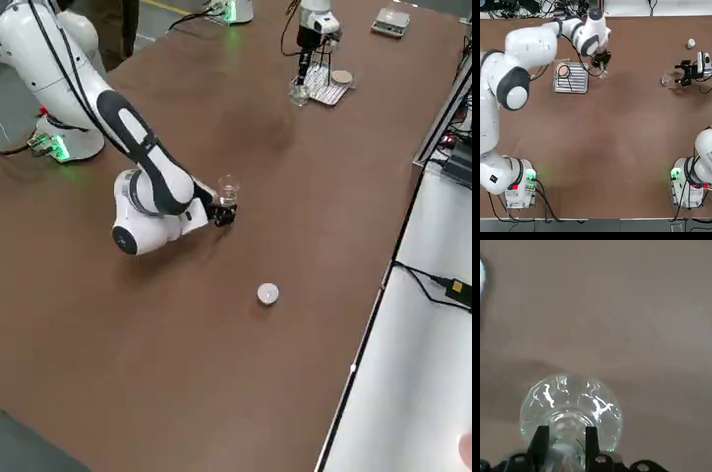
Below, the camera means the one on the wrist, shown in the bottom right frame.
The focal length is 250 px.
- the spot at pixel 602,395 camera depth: 20.0cm
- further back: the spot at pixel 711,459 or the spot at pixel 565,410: the spot at pixel 711,459
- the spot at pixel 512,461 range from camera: 10.4cm
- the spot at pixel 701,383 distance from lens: 29.8cm
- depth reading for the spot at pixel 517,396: 26.9cm
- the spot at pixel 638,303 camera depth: 27.4cm
